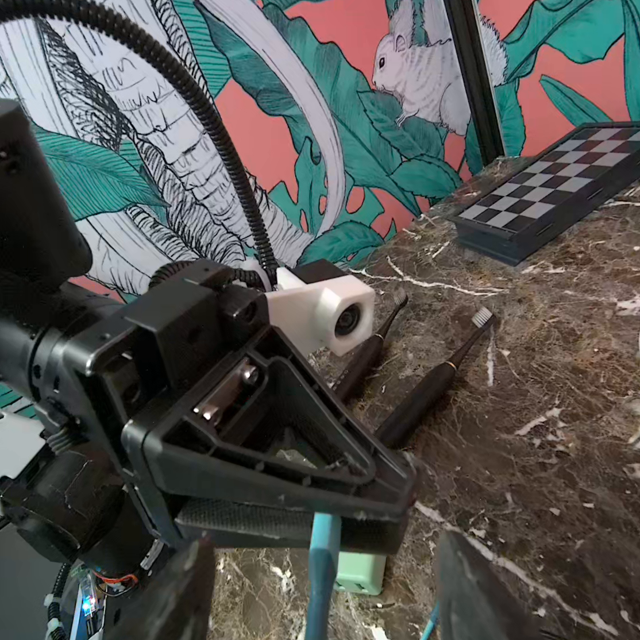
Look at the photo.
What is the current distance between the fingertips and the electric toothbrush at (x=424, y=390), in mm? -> Close to 281 millimetres.
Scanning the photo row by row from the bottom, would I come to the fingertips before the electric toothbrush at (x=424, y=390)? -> Yes.
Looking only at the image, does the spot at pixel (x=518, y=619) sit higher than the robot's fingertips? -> No.
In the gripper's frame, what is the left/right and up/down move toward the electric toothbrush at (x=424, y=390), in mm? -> It's 94 millimetres right and 122 millimetres down.
